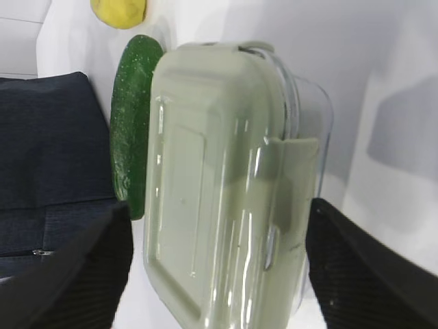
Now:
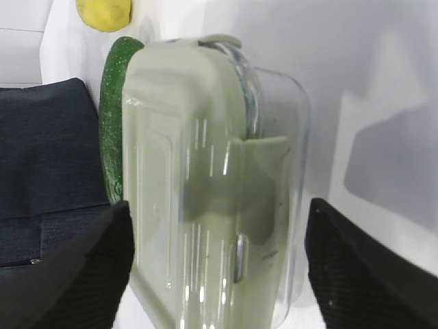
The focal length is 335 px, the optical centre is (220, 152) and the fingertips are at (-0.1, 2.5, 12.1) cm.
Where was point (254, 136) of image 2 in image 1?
[291, 134]
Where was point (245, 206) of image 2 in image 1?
[278, 200]
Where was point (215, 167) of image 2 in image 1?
[253, 163]
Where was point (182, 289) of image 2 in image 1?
[211, 277]
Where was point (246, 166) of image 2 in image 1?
[283, 164]
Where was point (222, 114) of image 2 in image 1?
[263, 115]
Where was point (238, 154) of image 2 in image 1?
[276, 152]
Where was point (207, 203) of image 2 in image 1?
[242, 196]
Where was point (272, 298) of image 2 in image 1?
[294, 287]
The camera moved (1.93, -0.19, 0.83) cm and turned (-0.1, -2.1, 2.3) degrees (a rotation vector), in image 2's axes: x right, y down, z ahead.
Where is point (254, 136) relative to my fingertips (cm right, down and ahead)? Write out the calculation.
In image 1: (291, 134)
Lens distortion: small
With the camera's turn undone = (291, 134) rotated by (0.1, 2.1, -2.3) degrees = (303, 130)
Disparity in x = 303 − 254 = 49 px
Pixels from centre = 303 − 220 = 83 px
Depth = (focal length × move right − pixels from centre × move ahead) / disparity = (335 × 1.93 − 83 × 0.83) / 49 = (646.55 − 68.89) / 49 = 577.66 / 49 = 11.8 cm
Right of the camera = (x − centre x) × depth / focal length = (254 − 220) × 11.8 / 335 = 1.2 cm
Down from the camera = (y − centre y) × depth / focal length = (136 − 152) × 11.8 / 335 = -0.6 cm
Offset = (right, down, depth) − fingertips = (1.2, -0.6, 11.8) − (-0.1, 2.5, 12.1) = (1.3, -3.1, -0.3) cm
Between the fingers? no
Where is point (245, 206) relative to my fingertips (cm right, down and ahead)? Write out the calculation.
In image 1: (278, 200)
Lens distortion: small
With the camera's turn undone = (278, 200) rotated by (0.1, 2.1, -2.3) degrees = (293, 197)
Disparity in x = 293 − 245 = 48 px
Pixels from centre = 293 − 220 = 73 px
Depth = (focal length × move right − pixels from centre × move ahead) / disparity = (335 × 1.93 − 73 × 0.83) / 48 = (646.55 − 60.59) / 48 = 585.96 / 48 = 12.2 cm
Right of the camera = (x − centre x) × depth / focal length = (245 − 220) × 12.2 / 335 = 0.9 cm
Down from the camera = (y − centre y) × depth / focal length = (206 − 152) × 12.2 / 335 = 2.0 cm
Offset = (right, down, depth) − fingertips = (0.9, 2.0, 12.2) − (-0.1, 2.5, 12.1) = (1.0, -0.5, 0.1) cm
Between the fingers? yes
